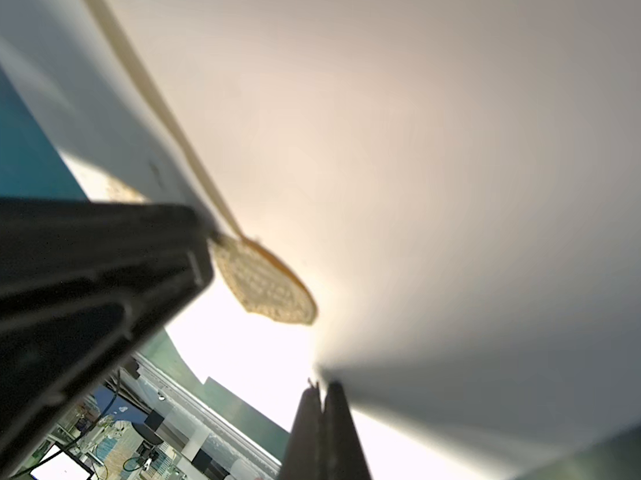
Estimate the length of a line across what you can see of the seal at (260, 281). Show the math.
True span ≈ 2.8 cm
Opposite edges: (217, 233), (299, 324)
Span in the image = √((299 − 217)² + (324 − 233)²) = 122 px
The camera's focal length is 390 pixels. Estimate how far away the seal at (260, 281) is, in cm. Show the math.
Depth = focal length × true span / span in the image = 390 × 2.8 / 122 = 9.0 cm
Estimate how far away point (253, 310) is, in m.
0.10
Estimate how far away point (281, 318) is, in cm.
9.4
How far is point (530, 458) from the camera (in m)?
0.08
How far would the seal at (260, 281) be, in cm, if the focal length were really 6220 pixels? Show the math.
Depth = focal length × true span / span in the image = 6220 × 2.8 / 122 = 142.8 cm
